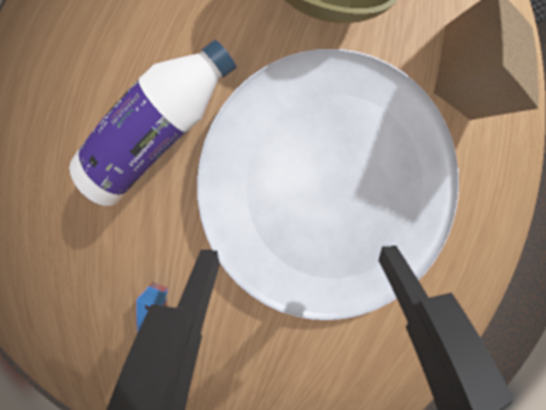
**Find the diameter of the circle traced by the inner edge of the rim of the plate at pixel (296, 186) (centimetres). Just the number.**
24

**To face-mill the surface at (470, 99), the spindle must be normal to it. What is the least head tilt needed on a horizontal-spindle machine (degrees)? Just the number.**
0

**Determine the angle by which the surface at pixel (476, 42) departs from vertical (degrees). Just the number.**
0

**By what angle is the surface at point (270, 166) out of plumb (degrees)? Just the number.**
90

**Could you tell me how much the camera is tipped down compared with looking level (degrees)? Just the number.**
81

